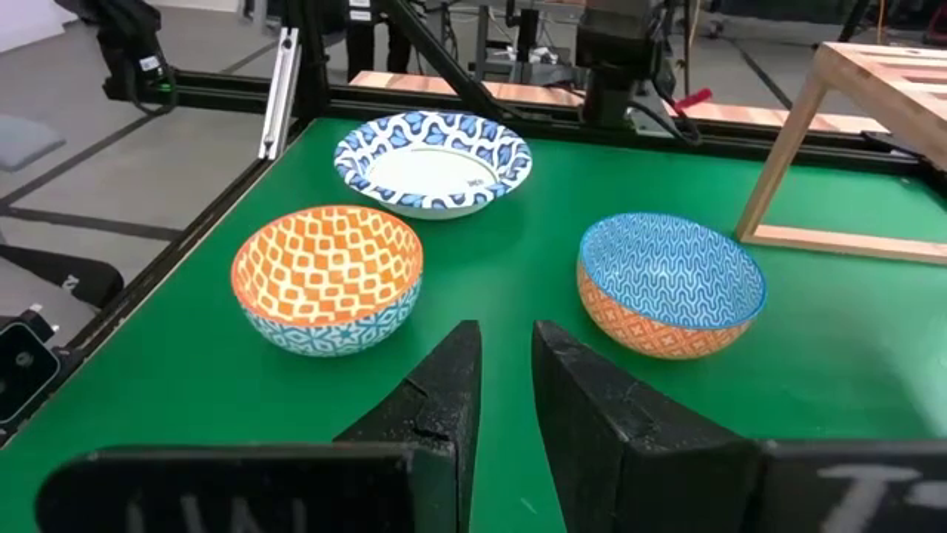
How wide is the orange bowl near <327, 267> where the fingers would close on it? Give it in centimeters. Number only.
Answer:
11.1
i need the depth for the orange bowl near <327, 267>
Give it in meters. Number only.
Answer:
0.360
